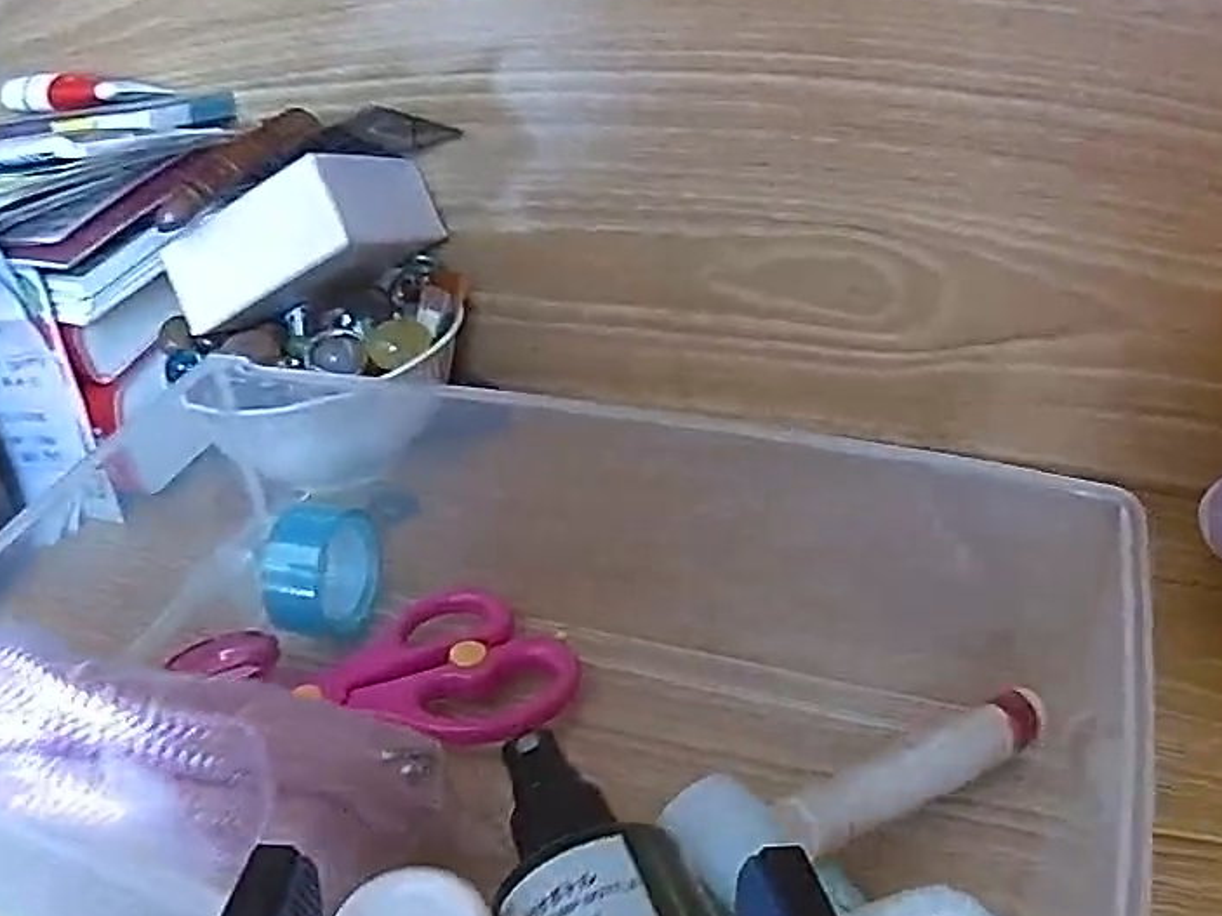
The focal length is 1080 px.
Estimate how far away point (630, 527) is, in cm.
28.0
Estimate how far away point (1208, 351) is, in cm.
29.5
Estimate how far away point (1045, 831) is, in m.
0.234
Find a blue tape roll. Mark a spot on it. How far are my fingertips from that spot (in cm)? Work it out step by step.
Where the fingertips would meet: pixel (528, 909), depth: about 12.9 cm
Blue tape roll: pixel (324, 562), depth: about 29.3 cm
Ahead = object depth - fingertip depth = 29.3 - 12.9 = 16.4 cm
Right of the fingertips: about -5.5 cm
Down from the fingertips: about -5.1 cm
Straight-line distance = sqrt(ahead^2 + right^2 + down^2) = sqrt(16.4^2 + (-5.5)^2 + (-5.1)^2) = 18.0 cm
